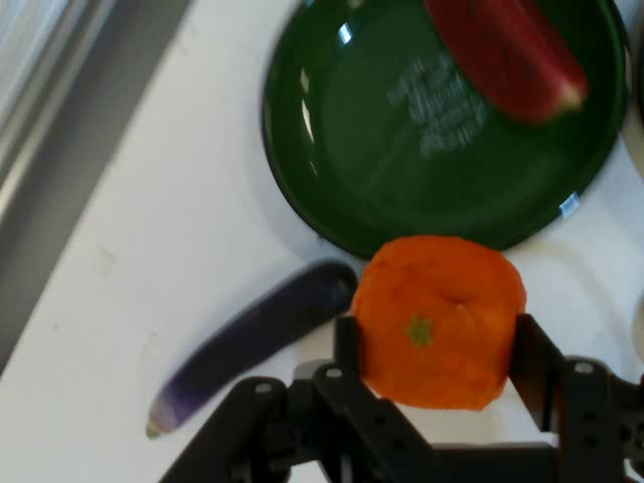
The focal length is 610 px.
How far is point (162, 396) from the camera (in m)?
0.42
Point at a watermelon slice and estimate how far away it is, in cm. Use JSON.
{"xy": [508, 49], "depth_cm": 34.8}
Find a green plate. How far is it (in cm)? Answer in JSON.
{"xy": [387, 148], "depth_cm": 38.8}
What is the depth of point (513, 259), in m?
0.36
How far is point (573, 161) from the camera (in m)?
0.35
